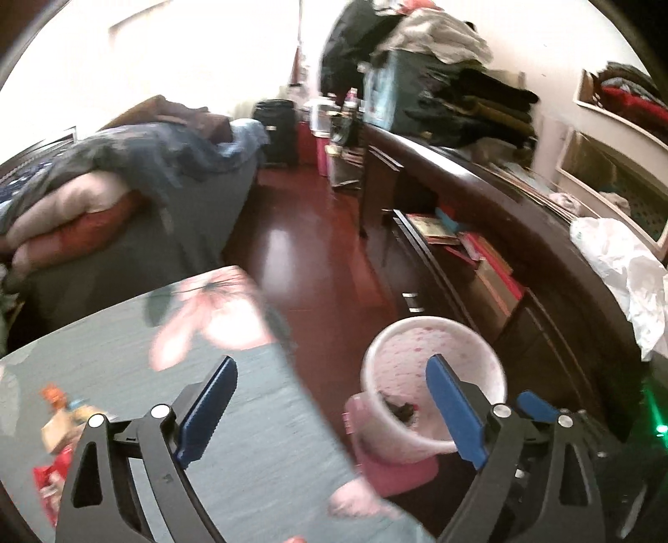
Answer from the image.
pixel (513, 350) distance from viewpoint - 34.7 centimeters
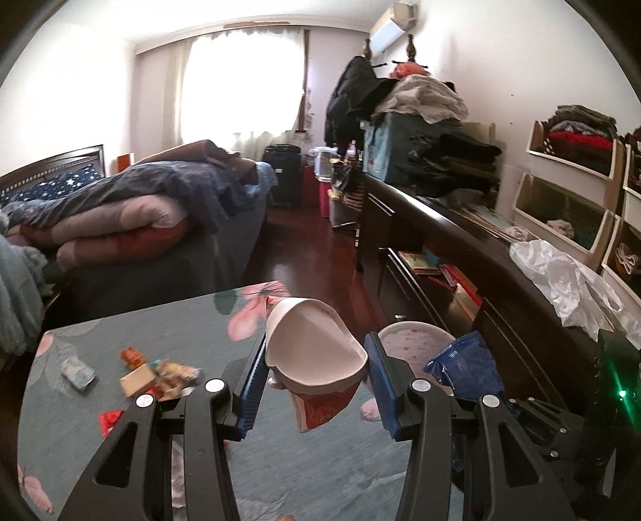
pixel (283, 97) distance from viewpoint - 240.8 centimeters
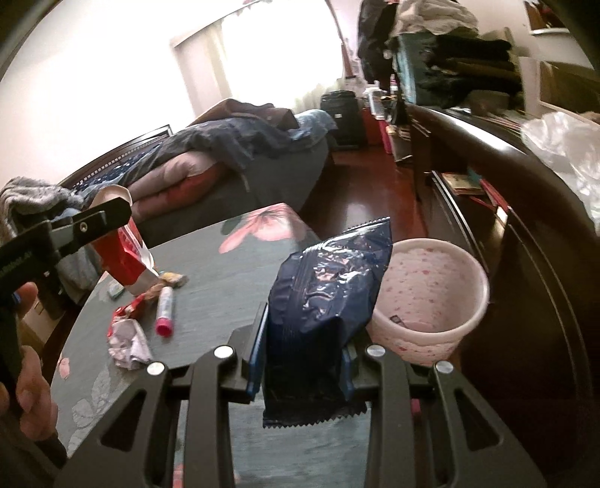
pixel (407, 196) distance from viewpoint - 145.6 centimeters
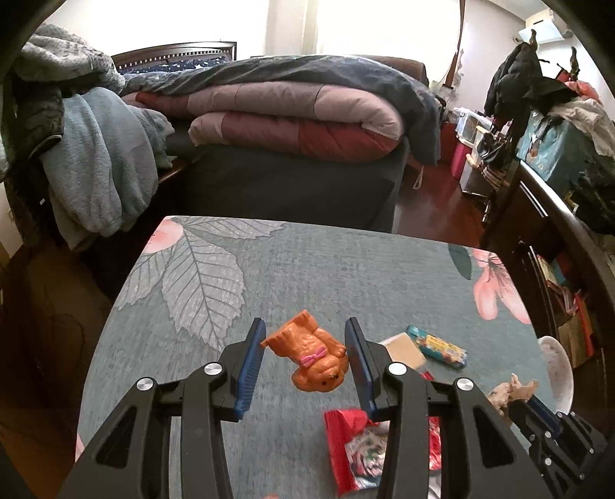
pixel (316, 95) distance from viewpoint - 38.9 centimeters
